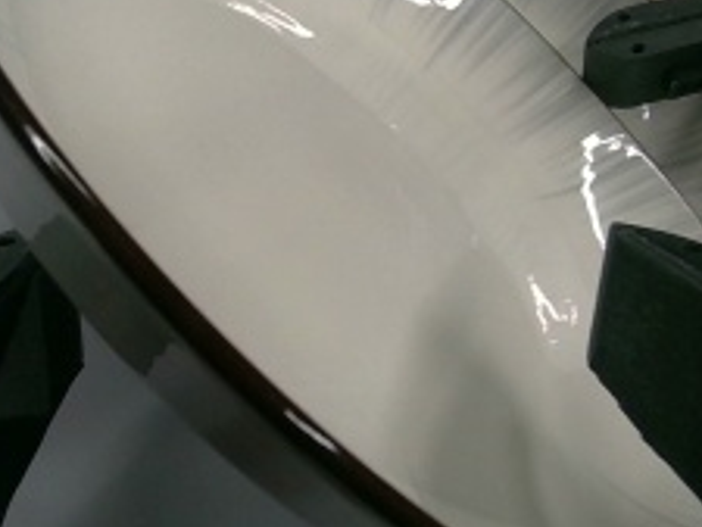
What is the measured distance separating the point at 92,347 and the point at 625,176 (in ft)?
0.50

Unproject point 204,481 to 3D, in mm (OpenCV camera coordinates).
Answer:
(-29, 43, 132)

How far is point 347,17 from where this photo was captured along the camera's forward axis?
0.19 meters

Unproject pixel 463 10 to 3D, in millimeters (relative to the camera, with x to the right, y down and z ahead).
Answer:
(32, -74, 200)

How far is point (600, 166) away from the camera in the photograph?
0.20 m

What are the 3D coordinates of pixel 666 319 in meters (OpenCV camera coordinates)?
(0.038, 0.007, 0.088)

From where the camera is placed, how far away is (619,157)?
203mm

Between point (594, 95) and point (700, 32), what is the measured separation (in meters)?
0.03

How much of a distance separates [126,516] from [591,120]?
0.16 m

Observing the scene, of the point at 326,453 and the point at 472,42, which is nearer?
the point at 326,453

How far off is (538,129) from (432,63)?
36mm

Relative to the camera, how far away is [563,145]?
200mm

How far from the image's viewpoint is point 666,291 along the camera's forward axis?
0.09m

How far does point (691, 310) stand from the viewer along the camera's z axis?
0.273ft

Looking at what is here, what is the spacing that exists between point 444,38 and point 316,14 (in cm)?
4.0

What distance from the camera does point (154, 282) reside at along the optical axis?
53mm

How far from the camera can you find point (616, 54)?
17.9 cm

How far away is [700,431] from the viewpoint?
0.273ft

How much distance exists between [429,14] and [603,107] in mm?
57
